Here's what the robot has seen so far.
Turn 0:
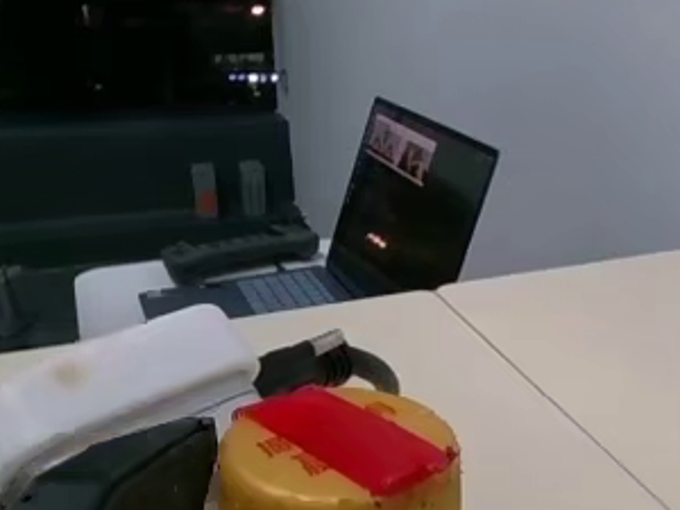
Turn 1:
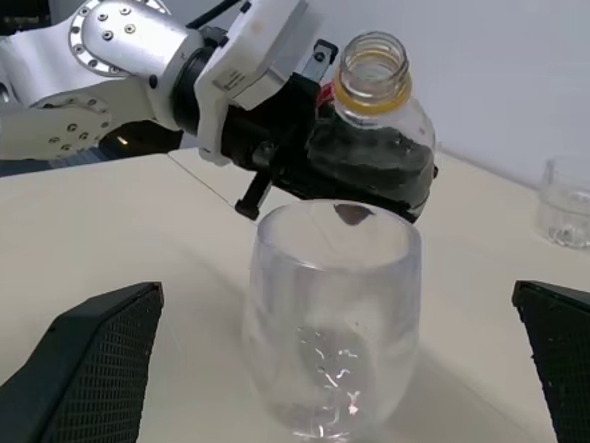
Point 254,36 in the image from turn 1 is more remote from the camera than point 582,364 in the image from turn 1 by 14.3cm.
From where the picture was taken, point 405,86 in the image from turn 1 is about 23.2cm away.
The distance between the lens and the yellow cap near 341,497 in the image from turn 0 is 8.9cm.
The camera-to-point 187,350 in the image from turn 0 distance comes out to 13.4cm.
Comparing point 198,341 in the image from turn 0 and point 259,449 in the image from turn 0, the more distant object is point 198,341 in the image from turn 0.
